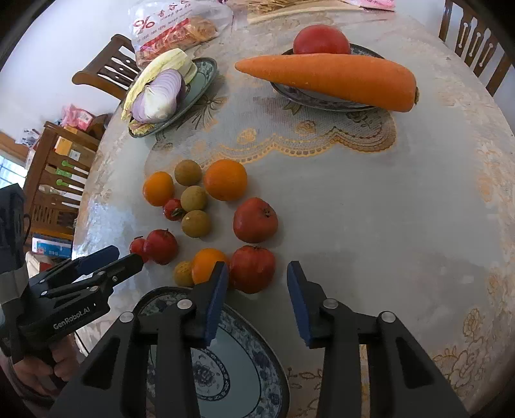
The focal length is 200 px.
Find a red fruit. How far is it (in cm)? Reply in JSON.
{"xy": [253, 268], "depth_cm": 12.4}
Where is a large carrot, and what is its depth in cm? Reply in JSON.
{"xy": [328, 77], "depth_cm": 12.1}
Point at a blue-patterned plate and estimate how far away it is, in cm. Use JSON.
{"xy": [245, 354], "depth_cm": 12.7}
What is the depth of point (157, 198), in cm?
18.0
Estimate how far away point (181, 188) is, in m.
0.199
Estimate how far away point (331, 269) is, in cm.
13.3
